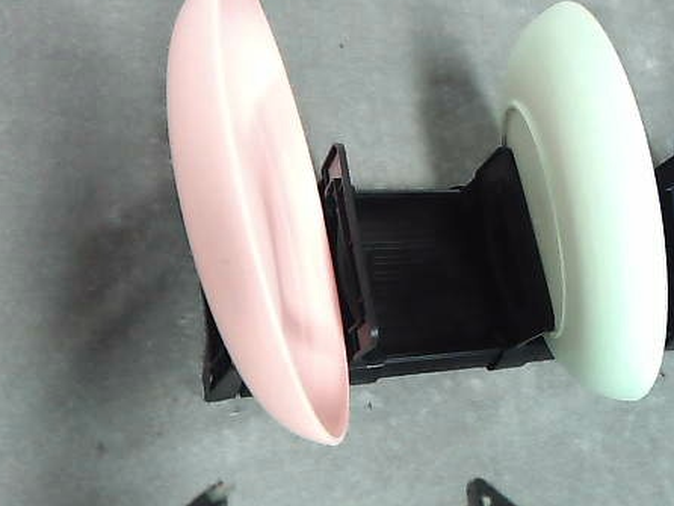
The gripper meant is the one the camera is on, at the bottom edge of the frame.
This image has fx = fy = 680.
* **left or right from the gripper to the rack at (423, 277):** Right
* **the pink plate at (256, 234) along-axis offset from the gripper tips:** 10.1 cm
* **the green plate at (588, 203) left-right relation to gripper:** Right
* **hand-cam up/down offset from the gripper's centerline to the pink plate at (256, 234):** Up by 2.8 cm
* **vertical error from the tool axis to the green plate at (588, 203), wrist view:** Up by 2.5 cm
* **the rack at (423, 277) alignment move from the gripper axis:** Right by 4.4 cm, then down by 4.1 cm
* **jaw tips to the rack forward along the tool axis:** 30.4 cm
